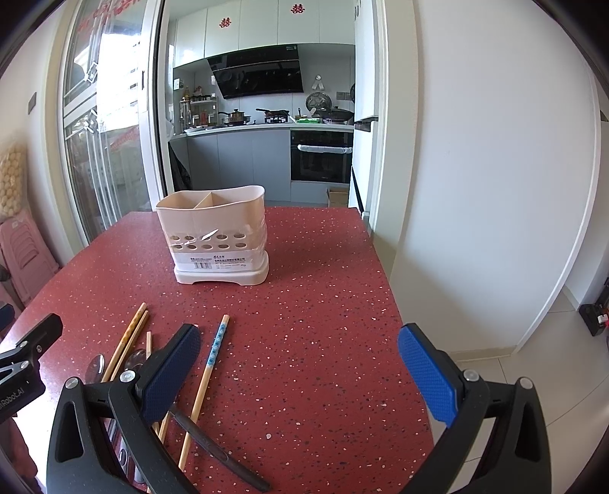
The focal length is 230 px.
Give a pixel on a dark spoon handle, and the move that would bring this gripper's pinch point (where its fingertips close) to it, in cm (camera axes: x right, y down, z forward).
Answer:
(217,448), offset (-6.7, 11.6, 0.5)

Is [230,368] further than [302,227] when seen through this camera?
No

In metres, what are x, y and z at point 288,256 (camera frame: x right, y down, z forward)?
(-0.018, -0.006, 0.392)

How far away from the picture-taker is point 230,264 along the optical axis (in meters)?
0.310

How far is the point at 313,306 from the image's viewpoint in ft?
0.958

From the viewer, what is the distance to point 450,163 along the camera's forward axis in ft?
1.222

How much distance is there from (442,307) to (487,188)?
0.345m

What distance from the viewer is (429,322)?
59.6 cm

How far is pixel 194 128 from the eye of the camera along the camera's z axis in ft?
6.315

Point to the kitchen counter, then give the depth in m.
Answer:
(267, 126), 1.674 m

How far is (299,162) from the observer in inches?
71.22

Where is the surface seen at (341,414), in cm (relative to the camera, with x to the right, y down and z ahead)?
(3.8, 13.6, 17.1)

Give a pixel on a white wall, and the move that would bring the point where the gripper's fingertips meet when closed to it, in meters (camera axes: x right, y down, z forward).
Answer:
(495,190), offset (0.422, -0.186, 0.226)

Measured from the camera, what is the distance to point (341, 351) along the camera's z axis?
0.232 m

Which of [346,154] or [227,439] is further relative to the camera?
[346,154]

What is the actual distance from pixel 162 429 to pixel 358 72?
1344 mm

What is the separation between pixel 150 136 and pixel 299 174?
1.468 meters

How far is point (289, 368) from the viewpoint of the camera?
0.215m

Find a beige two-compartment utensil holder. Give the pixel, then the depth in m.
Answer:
(215, 236), 0.286 m

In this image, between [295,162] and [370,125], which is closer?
[370,125]

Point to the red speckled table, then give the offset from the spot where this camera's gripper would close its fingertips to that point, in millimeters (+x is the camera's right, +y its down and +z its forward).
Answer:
(324,304), offset (31, 20, 164)

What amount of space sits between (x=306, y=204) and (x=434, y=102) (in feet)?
5.591
